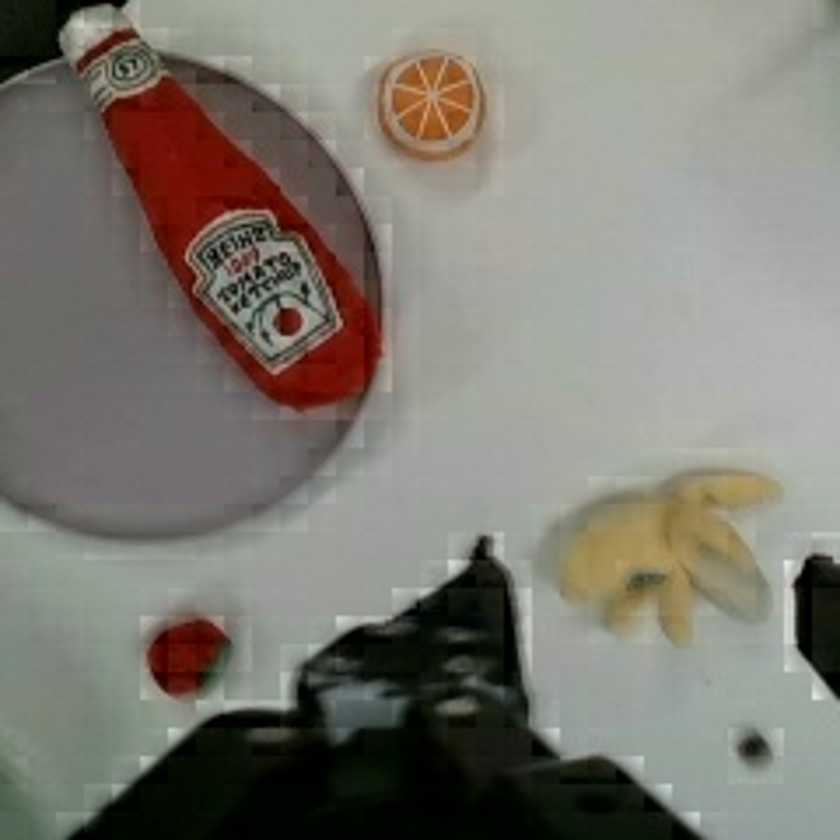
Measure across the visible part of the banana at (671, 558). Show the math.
Actual span ≈ 11.1 cm
Edge pixels: (540, 558), (754, 558)
Apparent span = 754 − 540 = 214 px
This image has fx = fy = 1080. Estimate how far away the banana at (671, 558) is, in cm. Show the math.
Depth = focal length × actual span ÷ apparent span = 1080 × 11.1 ÷ 214 = 56.0 cm
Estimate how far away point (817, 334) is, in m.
0.574
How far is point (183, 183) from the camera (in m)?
0.516
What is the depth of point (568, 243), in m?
0.577
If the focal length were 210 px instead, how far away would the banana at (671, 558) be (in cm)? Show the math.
Depth = focal length × actual span ÷ apparent span = 210 × 11.1 ÷ 214 = 10.9 cm
